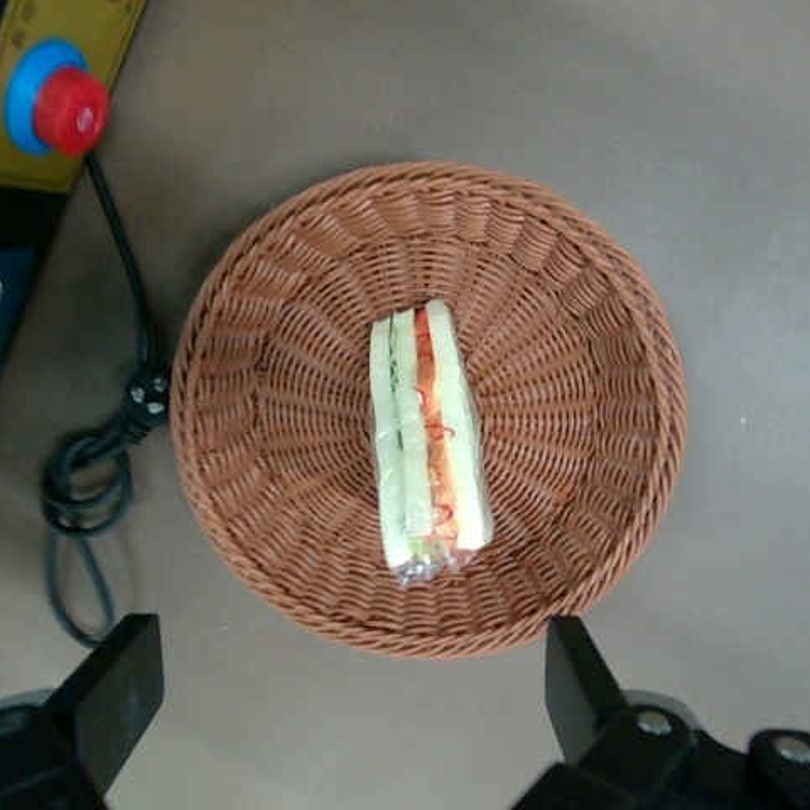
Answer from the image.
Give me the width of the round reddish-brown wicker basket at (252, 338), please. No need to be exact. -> 290 millimeters
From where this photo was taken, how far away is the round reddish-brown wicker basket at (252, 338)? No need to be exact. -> 400 millimeters
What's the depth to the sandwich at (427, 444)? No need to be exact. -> 332 millimeters
